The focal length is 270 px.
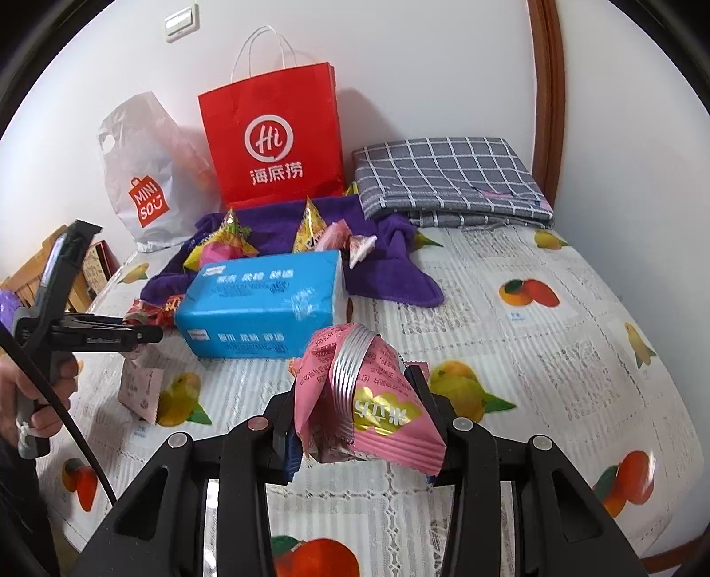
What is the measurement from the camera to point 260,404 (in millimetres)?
204

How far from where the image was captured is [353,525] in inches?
5.09

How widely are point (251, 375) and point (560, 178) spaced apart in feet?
2.35

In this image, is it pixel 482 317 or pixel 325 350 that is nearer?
pixel 325 350

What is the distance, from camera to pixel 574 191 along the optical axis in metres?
0.43

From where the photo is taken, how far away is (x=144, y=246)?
1.484 ft

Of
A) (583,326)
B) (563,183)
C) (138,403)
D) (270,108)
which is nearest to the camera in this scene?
(138,403)

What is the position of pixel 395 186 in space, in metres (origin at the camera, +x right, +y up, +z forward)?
(0.053, 0.178, 0.395)

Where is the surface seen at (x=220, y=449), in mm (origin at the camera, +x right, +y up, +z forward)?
(-42, -45, 66)

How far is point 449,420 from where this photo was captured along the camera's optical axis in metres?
0.08

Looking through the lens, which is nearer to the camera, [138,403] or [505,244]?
[138,403]

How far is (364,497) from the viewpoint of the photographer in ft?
0.47

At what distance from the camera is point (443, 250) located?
0.35m

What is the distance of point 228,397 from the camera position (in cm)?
20.9

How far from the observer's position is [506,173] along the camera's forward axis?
438 millimetres

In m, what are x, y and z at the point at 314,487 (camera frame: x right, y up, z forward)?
(-0.030, -0.123, 0.150)

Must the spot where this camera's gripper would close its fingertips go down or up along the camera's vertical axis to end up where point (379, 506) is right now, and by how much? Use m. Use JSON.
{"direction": "down", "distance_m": 0.093}

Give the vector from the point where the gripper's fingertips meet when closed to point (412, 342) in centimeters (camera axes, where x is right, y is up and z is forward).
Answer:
(4.6, 0.0, 11.4)

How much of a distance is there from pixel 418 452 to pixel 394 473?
0.377ft

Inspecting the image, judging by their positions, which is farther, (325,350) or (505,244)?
(505,244)

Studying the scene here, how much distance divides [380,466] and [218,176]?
19.74 inches

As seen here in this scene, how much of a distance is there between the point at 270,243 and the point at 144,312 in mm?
220

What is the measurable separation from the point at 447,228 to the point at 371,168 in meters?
0.17

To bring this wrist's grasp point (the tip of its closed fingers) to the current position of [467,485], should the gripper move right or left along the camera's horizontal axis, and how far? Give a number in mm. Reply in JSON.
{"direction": "right", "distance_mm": 24}

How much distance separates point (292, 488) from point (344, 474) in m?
0.04

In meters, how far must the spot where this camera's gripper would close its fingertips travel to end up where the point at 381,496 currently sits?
0.09

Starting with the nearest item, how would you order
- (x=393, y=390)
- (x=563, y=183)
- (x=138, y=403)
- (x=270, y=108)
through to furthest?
(x=393, y=390) < (x=138, y=403) < (x=270, y=108) < (x=563, y=183)
